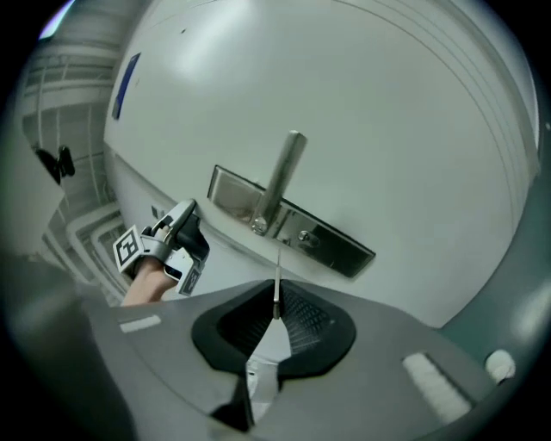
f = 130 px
(1) Based on this photo, what's the distance between the lock plate at (327, 245) and the handle at (280, 182)?
Solution: ~5.7 inches
(2) Tell me if the handle at (280, 182) is farther away than the keyhole at (303, 237).
Solution: no
(3) How far is point (315, 236) to the keyhole at (303, 237)?
Solution: ~0.8 inches
(4) Which one is more in the foreground, point (369, 151) or point (277, 231)?
Solution: point (369, 151)
(5) Need depth of point (255, 193) from the camera.
Solution: ~8.2 inches
